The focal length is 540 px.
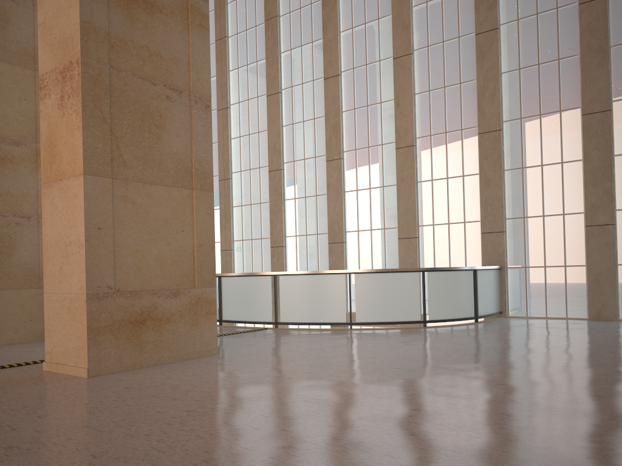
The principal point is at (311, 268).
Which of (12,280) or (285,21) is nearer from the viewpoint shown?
(12,280)

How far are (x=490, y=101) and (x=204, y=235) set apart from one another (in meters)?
12.2

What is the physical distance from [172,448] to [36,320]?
38.3 ft

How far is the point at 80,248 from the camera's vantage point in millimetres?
9386

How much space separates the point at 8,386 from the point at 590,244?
633 inches

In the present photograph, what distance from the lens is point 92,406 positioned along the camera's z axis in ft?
23.5

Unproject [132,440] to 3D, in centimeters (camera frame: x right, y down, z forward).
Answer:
(-188, 181, 564)

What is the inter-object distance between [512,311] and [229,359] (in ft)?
37.3

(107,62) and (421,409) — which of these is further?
(107,62)

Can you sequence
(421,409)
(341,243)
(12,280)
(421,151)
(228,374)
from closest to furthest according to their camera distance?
(421,409) → (228,374) → (12,280) → (421,151) → (341,243)

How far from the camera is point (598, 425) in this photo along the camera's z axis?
226 inches

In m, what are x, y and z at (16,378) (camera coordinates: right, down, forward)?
(-5.13, 1.93, 9.35)

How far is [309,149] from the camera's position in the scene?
77.3 feet

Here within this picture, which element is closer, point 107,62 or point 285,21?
point 107,62

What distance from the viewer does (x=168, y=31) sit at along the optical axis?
10.9m

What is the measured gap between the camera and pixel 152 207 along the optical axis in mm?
10459

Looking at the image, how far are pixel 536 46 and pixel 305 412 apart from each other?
16361mm

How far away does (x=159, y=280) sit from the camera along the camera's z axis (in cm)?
1056

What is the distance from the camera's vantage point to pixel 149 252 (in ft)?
34.1

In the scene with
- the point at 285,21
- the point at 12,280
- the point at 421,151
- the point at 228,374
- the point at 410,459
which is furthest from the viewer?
the point at 285,21

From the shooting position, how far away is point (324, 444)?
5.34 m

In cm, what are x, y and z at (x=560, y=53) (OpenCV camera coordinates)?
(809, -695, 1740)

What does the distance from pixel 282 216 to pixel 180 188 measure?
13.4 meters
